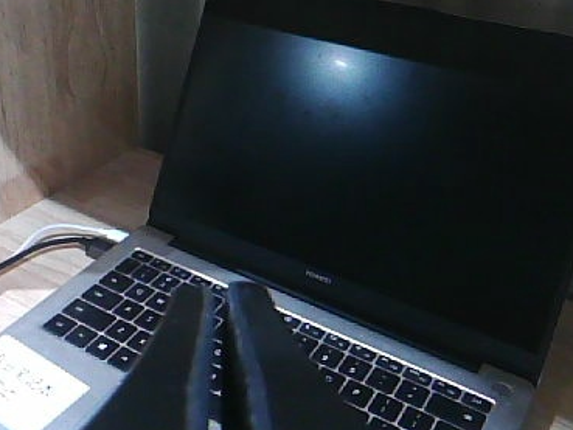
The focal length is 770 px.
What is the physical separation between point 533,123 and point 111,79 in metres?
0.384

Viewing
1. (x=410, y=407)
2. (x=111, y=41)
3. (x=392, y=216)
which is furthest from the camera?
(x=111, y=41)

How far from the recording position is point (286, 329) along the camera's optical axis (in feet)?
0.329

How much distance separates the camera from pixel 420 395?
491 millimetres

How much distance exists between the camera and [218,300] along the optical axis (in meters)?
0.108

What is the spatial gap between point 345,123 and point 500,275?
0.145m

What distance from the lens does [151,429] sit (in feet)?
0.253

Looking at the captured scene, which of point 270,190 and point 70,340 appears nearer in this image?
point 70,340

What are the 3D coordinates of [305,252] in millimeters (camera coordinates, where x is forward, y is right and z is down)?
(569, 14, 27)

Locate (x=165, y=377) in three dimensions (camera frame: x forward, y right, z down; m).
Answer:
(0.087, -0.014, 0.018)

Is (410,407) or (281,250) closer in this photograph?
(410,407)

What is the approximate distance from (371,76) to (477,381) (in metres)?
0.212

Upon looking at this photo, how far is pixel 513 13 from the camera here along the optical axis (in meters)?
0.589

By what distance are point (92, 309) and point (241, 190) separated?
0.143 meters

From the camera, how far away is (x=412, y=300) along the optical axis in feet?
1.757

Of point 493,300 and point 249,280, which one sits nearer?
point 493,300

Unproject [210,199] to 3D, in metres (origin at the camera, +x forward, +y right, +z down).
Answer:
(0.602, -0.059, -0.012)

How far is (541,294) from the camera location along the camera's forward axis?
503mm

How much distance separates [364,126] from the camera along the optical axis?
1.797 ft

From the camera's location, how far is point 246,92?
588 millimetres

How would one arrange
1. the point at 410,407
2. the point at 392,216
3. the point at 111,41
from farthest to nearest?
1. the point at 111,41
2. the point at 392,216
3. the point at 410,407

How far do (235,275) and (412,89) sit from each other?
0.187 m

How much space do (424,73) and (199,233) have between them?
211 millimetres
